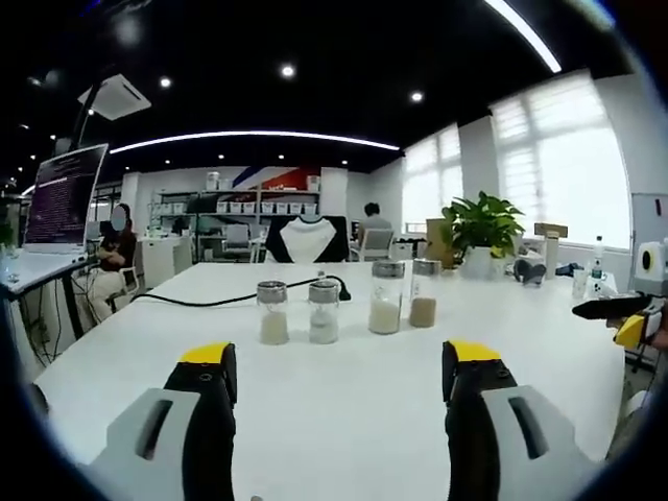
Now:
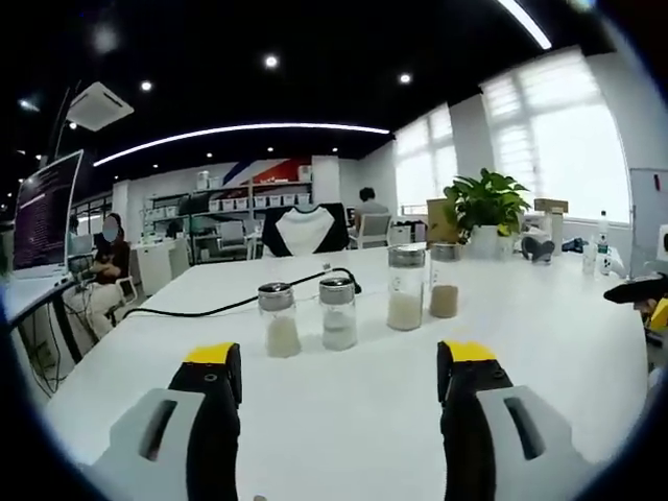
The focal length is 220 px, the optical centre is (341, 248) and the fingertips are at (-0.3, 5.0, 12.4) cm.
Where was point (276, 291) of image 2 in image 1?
[273, 287]
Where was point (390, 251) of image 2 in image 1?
[376, 261]
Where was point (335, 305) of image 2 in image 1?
[322, 304]
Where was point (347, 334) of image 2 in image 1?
[328, 330]
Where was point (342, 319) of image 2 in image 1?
[326, 317]
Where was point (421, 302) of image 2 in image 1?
[399, 310]
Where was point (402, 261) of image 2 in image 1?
[384, 272]
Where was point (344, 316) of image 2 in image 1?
[328, 314]
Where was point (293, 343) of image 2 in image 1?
[283, 334]
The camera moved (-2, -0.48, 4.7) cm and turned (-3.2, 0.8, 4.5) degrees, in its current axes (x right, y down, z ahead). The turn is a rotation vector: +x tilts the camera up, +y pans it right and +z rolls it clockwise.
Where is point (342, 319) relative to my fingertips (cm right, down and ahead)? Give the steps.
In image 1: (326, 317)
Lens distortion: small
Without the rotation = (326, 317) rotated by (3.2, -0.8, -4.5) degrees = (328, 305)
Shift in x = 328 − 342 = -14 px
Pixels from centre = 328 − 341 = -13 px
Depth = (focal length × move right − pixels from centre × move ahead) / shift = (220 × (-2) − (-13) × 4.7) / (-14) = (-440 − (-61.1)) / (-14) = -378.9 / (-14) = 27.1 cm
Right of the camera ≈ 0.2 cm
Down from the camera ≈ 9.1 cm
Offset = (right, down, depth) − fingertips = (0.2, 9.1, 27.1) − (-0.3, 5.0, 12.4) = (0.5, 4.1, 14.7) cm
Between the fingers? no
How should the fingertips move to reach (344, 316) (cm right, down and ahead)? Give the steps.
In image 1: (328, 314)
Lens distortion: too large to triangulate
Depth ≈ 26.6 cm
Right of the camera ≈ 0.5 cm
Down from the camera ≈ 8.5 cm
Offset = (right, down, depth) − fingertips = (0.5, 8.5, 26.6) − (-0.3, 5.0, 12.4) = (0.8, 3.5, 14.2) cm
Between the fingers? no
